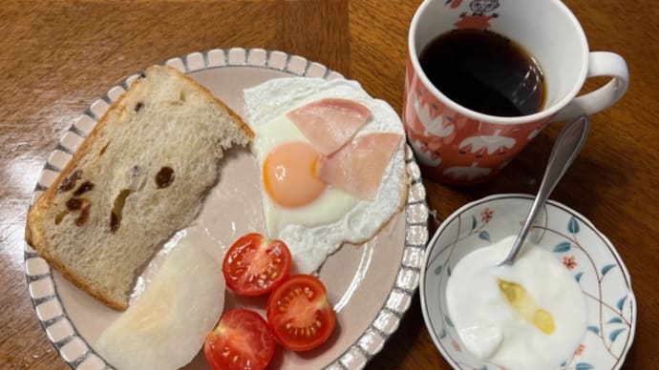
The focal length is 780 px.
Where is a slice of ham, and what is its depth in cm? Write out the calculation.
Pixel: (329, 122)
Opposite edges: (295, 125), (370, 117)
Span in pixels = √((370 − 295)² + (125 − 117)²) = 75 px
Actual span ≈ 4.1 cm
Depth = focal length × actual span / span in pixels = 780 × 4.1 / 75 = 42.6 cm
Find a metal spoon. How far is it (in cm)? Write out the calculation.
Pixel: (552, 174)
Opposite edges: (506, 264), (584, 115)
Span in pixels = √((584 − 506)² + (264 − 115)²) = 168 px
Actual span ≈ 8.5 cm
Depth = focal length × actual span / span in pixels = 780 × 8.5 / 168 = 39.5 cm
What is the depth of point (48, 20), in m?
0.444
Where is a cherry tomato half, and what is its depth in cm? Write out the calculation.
Pixel: (300, 313)
Opposite edges: (296, 275), (305, 350)
Span in pixels = √((305 − 296)² + (350 − 275)²) = 76 px
Actual span ≈ 3.6 cm
Depth = focal length × actual span / span in pixels = 780 × 3.6 / 76 = 36.9 cm
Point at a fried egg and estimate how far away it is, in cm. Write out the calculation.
Pixel: (299, 178)
Opposite edges: (287, 79), (339, 245)
Span in pixels = √((339 − 287)² + (245 − 79)²) = 174 px
Actual span ≈ 9.2 cm
Depth = focal length × actual span / span in pixels = 780 × 9.2 / 174 = 41.2 cm
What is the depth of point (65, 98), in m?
0.431
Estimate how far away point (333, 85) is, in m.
0.430
